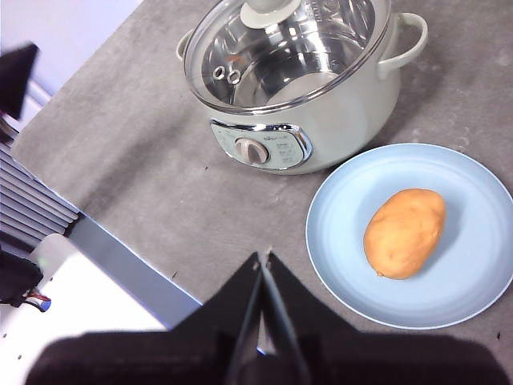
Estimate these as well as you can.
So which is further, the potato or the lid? The lid is farther.
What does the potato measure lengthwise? Probably 0.093 m.
